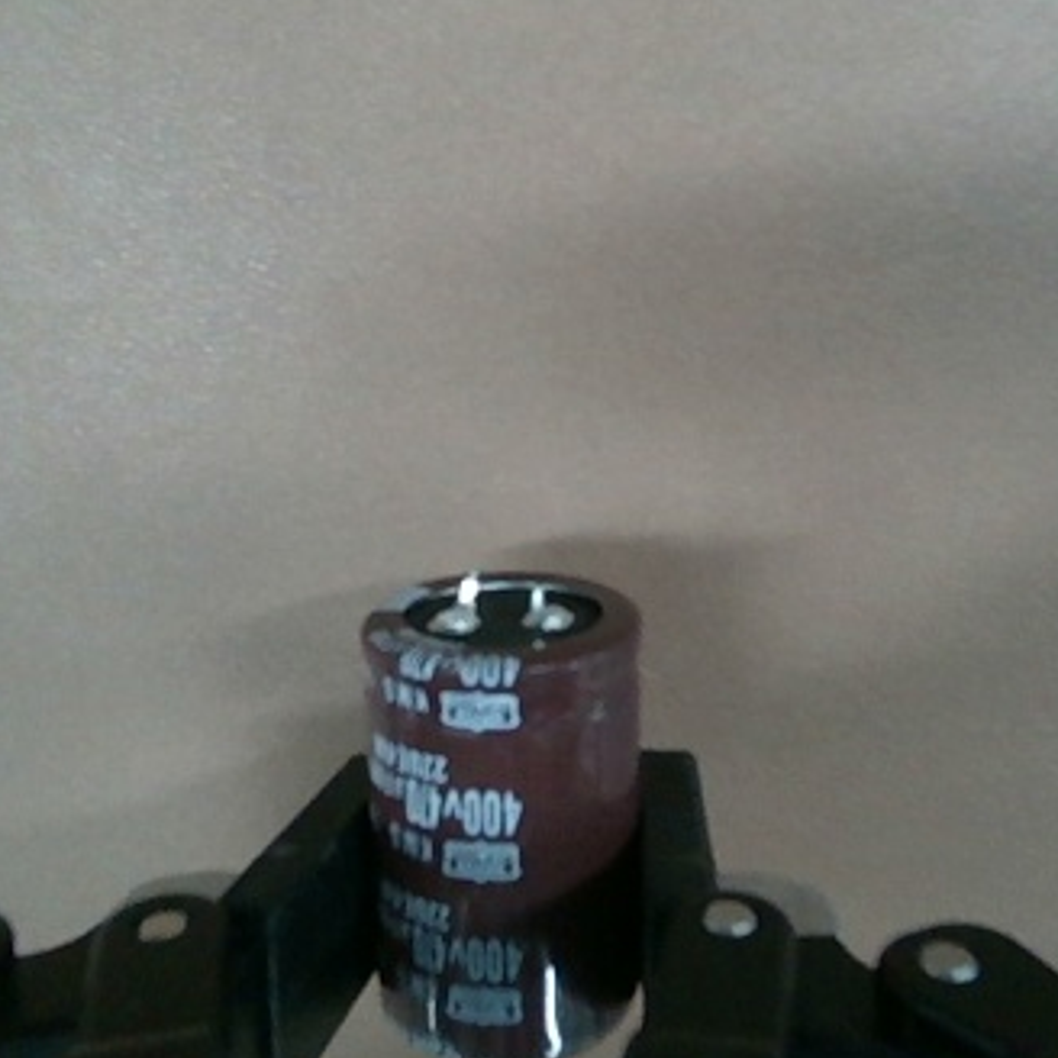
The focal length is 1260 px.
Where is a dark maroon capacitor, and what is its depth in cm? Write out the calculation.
Pixel: (498, 785)
Edges: (372, 819), (637, 819)
Size in the image = 637 - 372 = 265 px
Real size ≈ 2.7 cm
Depth = focal length · real size / size in the image = 1260 · 2.7 / 265 = 12.8 cm
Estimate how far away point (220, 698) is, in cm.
17.5
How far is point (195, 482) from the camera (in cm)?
17.1
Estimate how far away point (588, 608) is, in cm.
13.8
